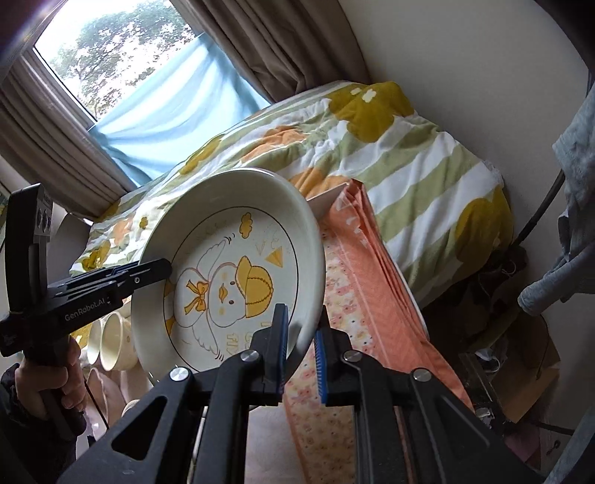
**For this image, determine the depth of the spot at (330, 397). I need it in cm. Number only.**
6

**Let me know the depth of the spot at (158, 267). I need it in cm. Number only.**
17

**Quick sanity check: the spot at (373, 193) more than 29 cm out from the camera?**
Yep

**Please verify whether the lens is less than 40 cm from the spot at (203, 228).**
Yep

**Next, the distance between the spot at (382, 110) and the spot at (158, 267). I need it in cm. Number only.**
64

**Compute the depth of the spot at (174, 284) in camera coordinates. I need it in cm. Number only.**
19

